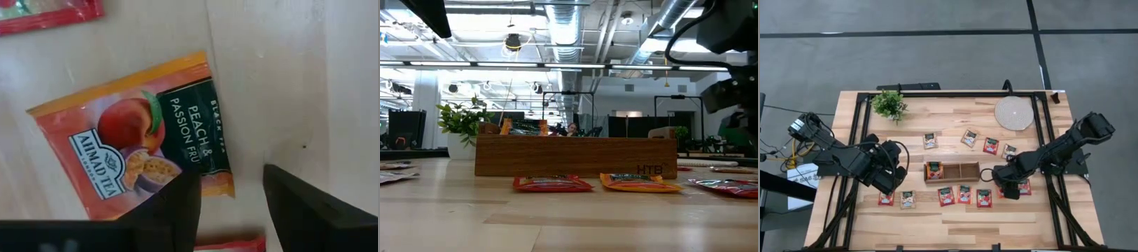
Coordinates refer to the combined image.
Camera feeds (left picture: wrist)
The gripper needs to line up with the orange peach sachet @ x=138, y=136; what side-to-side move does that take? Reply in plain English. The left/right displacement of the orange peach sachet @ x=138, y=136 relative to the tool tip is 4.3 cm to the left.
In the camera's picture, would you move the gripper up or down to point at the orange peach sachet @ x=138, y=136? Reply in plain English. For pointing at the orange peach sachet @ x=138, y=136, the required shift in the wrist image is up.
